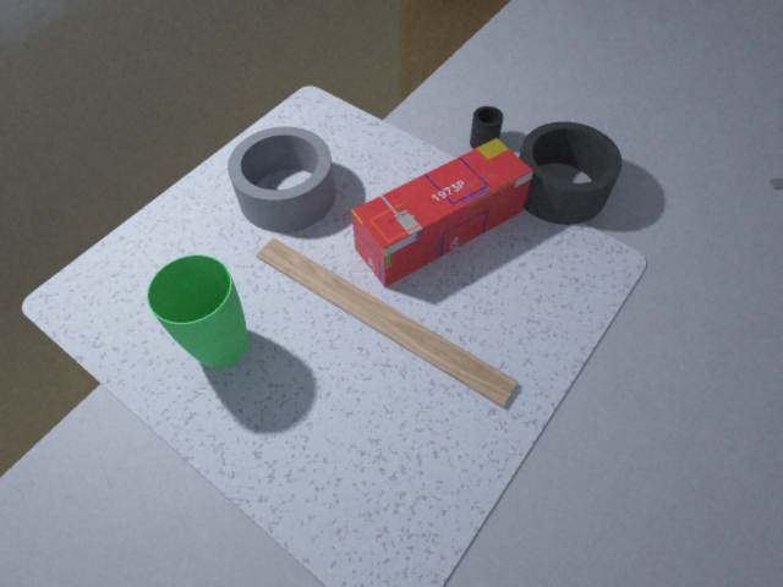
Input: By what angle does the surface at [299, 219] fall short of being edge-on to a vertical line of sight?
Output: 0°.
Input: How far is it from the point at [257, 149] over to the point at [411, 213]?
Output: 7 inches.
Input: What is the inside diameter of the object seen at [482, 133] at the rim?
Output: 1 inch.
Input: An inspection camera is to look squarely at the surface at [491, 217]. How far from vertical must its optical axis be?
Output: 90°.
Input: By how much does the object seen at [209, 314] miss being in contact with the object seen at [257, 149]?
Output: 4 inches.
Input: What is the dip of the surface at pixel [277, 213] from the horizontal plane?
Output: 90°.
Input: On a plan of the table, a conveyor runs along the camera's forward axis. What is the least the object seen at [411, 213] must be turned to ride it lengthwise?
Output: 58°.
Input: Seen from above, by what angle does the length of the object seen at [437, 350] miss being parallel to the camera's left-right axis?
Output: 35°.
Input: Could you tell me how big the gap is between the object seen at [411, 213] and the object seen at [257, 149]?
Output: 2 inches.
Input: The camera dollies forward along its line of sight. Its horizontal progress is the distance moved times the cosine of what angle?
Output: 57°.
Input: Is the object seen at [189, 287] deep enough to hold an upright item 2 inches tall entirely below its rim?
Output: Yes.
